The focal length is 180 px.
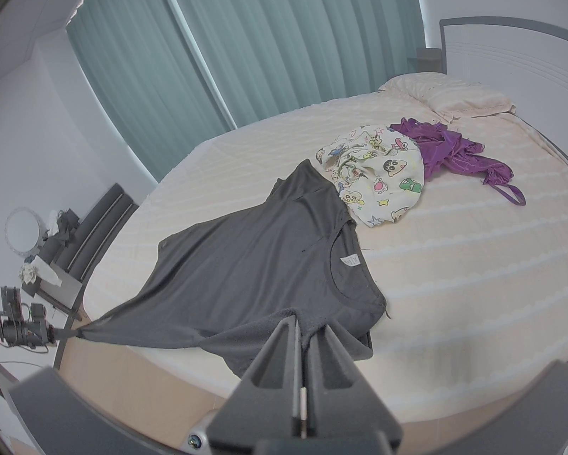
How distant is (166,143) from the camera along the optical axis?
6.096 feet

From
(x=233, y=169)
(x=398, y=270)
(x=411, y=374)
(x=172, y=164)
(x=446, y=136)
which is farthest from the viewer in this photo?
(x=172, y=164)

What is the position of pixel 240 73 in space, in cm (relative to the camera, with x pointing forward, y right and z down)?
(123.4, -38.8, -128.2)

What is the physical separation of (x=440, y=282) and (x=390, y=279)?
80 millimetres

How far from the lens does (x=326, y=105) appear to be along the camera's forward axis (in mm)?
996

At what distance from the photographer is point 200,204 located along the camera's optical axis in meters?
0.654

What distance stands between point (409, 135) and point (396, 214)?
0.216 metres

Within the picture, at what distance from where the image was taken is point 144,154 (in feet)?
6.530

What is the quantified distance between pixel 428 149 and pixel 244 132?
44.54 inches

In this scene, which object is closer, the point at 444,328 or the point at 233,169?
the point at 444,328

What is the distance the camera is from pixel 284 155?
2.231 ft

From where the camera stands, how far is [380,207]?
314 mm

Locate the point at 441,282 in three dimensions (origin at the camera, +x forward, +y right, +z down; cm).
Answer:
(21.9, 24.2, 8.7)

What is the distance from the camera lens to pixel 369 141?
0.380 m

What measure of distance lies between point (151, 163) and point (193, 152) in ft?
4.344

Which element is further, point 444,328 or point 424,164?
point 424,164

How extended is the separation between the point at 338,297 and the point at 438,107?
789mm

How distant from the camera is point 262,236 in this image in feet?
1.374

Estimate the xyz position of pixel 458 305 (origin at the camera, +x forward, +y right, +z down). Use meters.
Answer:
(0.187, 0.252, 0.116)

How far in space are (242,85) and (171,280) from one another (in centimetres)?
161.3

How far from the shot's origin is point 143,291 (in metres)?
0.432

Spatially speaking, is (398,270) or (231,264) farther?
(231,264)

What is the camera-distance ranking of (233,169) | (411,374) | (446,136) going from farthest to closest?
(233,169), (446,136), (411,374)
